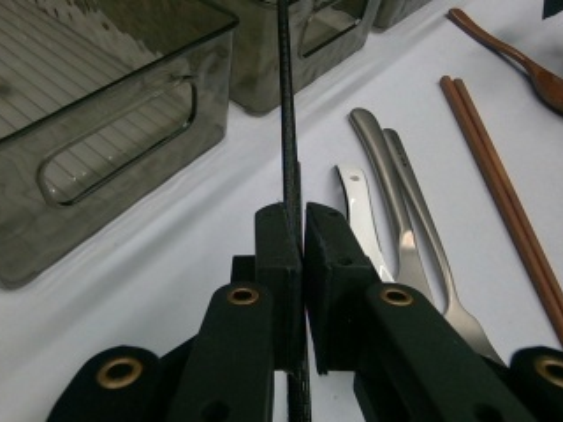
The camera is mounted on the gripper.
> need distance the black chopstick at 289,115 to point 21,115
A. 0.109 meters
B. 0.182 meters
B
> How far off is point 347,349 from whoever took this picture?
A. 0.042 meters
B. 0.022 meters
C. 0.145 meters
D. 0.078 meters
D
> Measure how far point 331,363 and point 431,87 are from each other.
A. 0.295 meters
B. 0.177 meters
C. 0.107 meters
A
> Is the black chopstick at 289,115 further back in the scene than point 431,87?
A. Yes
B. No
B
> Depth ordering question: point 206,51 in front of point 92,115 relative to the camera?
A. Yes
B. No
B
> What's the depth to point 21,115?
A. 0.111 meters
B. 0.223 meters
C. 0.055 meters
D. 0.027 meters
B
